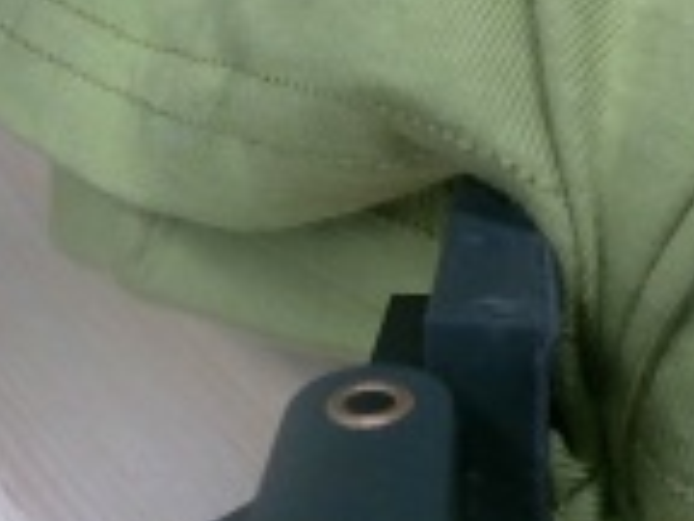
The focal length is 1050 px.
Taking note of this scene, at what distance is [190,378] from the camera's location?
212mm

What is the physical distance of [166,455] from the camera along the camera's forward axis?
0.674ft

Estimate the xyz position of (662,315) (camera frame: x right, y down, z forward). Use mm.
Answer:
(25, 4, 80)

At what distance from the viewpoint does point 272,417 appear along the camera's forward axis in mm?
204

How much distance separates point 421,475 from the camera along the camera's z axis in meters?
0.065

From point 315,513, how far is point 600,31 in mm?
47

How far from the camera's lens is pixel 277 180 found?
4.28 inches

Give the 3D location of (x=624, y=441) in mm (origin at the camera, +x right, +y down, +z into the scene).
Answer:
(23, 15, 87)

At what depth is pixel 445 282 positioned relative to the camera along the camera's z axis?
0.080 metres

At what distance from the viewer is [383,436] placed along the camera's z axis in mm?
69

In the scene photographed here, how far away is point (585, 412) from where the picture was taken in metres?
0.089

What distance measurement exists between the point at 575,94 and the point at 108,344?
15.2cm

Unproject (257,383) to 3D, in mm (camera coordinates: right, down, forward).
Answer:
(-16, 23, 209)

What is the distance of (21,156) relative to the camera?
0.812ft
